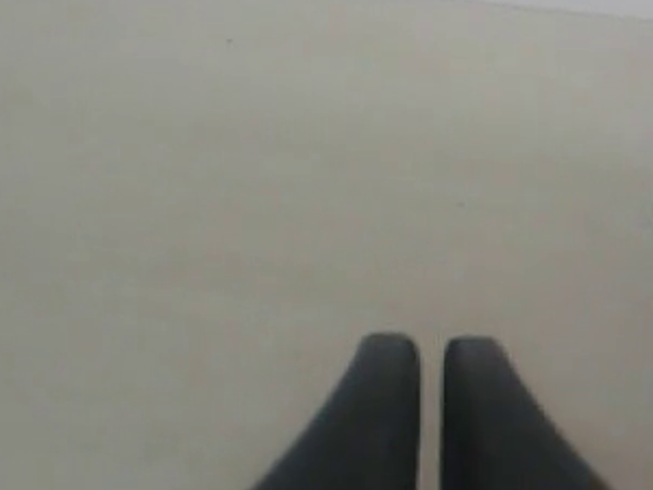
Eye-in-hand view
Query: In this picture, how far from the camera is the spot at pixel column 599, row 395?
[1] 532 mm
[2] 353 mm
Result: 2
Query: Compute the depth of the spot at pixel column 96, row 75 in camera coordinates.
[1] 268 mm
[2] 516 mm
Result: 2
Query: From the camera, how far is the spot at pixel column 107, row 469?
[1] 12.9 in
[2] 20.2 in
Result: 1
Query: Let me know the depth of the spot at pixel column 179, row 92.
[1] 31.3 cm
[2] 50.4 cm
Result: 2
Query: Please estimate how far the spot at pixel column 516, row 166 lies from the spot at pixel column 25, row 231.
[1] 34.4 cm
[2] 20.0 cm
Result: 2
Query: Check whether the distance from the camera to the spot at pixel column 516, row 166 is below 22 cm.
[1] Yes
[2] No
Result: 2
